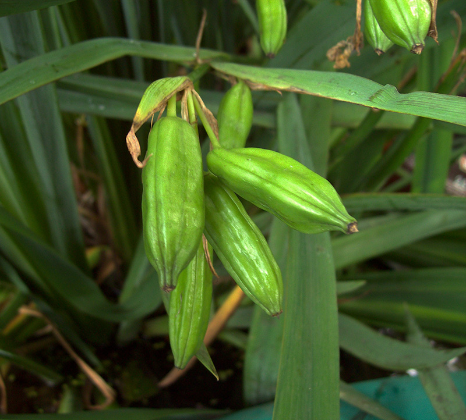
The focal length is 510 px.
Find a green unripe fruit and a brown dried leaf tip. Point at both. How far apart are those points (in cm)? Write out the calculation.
Green unripe fruit: pixel (172, 198), depth ≈ 15.9 cm
Brown dried leaf tip: pixel (341, 53), depth ≈ 24.2 cm
Difference across the image ≈ 10.0 cm
Depth difference = 24.2 − 15.9 = 8.3 cm
Straight-line distance = √(difference across the image² + depth difference²) = √(10.0² + 8.3²) = 13.0 cm
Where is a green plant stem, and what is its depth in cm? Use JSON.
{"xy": [206, 124], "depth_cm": 18.8}
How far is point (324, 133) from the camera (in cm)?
28.7
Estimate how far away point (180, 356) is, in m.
0.179
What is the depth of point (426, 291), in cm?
33.6
